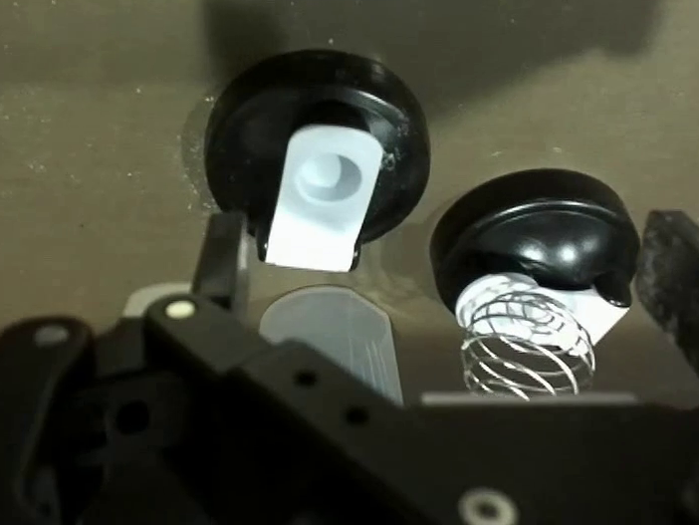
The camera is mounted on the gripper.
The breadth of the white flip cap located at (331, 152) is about 3.4 centimetres.
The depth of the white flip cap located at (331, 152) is 26.9 centimetres.
